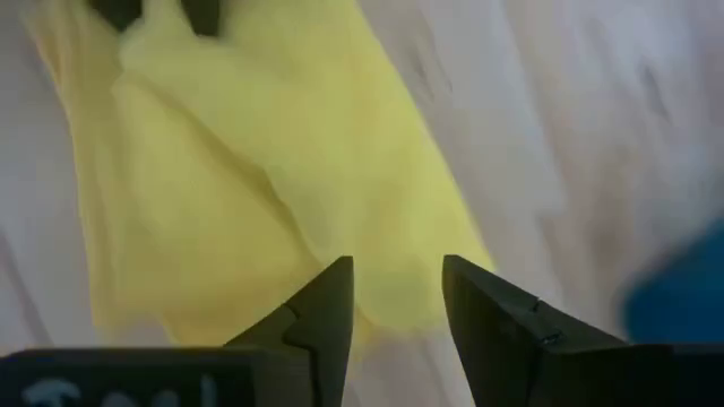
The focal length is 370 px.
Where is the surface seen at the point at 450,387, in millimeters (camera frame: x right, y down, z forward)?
(37, 77, 156)

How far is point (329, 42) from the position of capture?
15.0 centimetres

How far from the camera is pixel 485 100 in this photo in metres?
0.17

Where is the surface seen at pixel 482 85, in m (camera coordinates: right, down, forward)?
(0.055, -0.055, 0.168)

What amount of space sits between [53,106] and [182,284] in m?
0.07

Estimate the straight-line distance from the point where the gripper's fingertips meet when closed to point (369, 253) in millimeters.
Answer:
41

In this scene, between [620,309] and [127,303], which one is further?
[620,309]

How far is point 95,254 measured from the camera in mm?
124

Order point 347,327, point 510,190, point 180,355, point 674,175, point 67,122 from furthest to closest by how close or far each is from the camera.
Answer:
point 674,175 → point 510,190 → point 67,122 → point 347,327 → point 180,355

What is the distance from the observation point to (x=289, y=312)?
7.0 centimetres

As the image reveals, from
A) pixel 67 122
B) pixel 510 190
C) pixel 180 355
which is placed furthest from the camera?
pixel 510 190

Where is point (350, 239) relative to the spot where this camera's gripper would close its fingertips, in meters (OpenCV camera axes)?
(-0.016, -0.005, 0.039)

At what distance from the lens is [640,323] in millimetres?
181

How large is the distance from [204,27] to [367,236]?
0.10 metres

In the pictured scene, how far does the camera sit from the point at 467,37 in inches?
6.60

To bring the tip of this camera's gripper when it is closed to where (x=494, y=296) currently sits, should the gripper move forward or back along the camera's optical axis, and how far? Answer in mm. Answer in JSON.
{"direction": "back", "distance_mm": 33}

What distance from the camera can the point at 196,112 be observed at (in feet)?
0.44

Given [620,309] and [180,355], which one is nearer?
[180,355]

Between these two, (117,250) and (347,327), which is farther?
(117,250)

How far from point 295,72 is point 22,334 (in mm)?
128

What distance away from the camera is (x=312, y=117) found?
0.15 meters

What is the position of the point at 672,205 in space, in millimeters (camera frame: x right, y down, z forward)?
(168, 0, 197)

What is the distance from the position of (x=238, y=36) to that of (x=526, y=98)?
131 millimetres

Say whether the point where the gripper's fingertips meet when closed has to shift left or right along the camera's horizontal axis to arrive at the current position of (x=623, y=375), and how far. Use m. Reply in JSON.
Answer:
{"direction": "right", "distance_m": 0.020}

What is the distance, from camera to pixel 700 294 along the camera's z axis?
0.17m

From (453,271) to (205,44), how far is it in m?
0.12

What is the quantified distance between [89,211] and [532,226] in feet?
0.59
